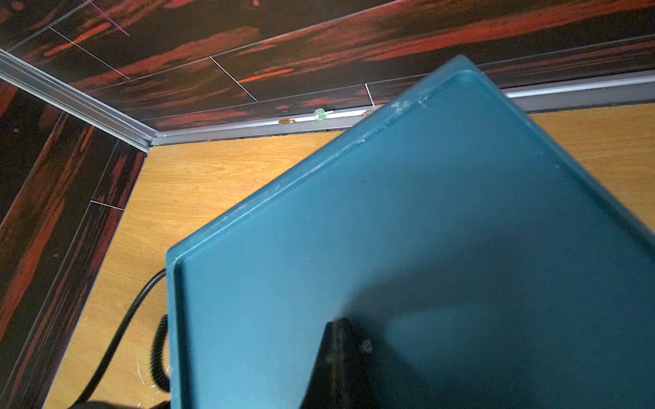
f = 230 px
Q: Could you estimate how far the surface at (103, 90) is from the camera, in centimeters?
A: 50.9 centimeters
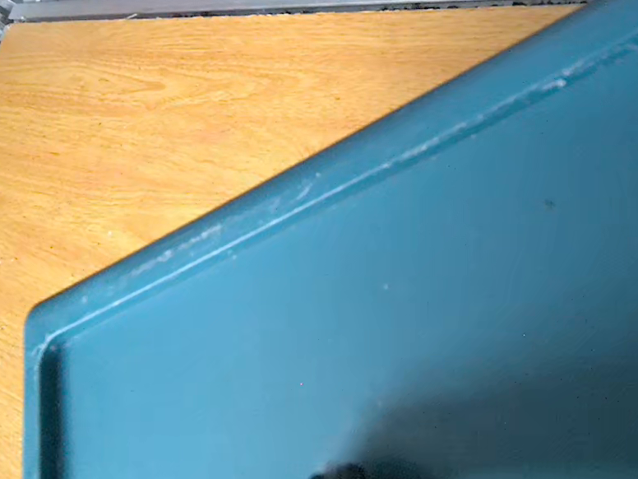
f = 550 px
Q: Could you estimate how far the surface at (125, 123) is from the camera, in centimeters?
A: 50.3 centimeters
